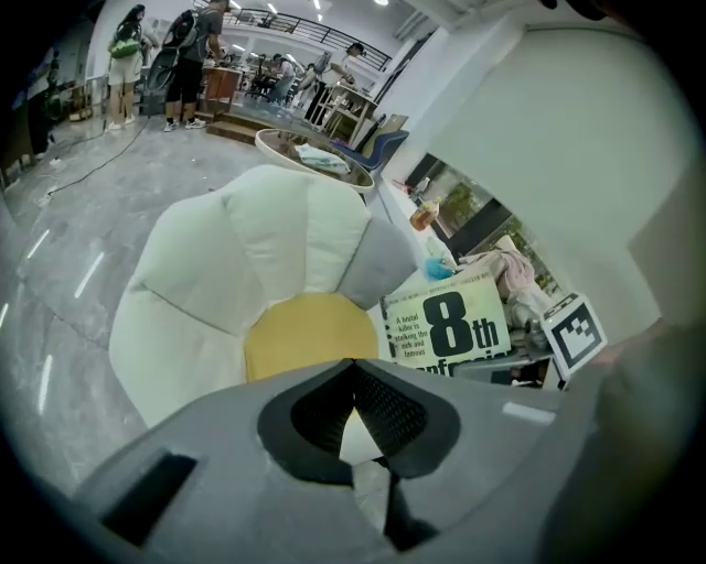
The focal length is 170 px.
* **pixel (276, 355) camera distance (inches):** 13
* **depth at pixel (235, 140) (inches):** 49
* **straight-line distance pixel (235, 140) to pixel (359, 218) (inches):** 76
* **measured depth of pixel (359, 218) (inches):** 20
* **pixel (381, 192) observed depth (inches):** 48
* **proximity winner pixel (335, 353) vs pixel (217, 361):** pixel (217, 361)
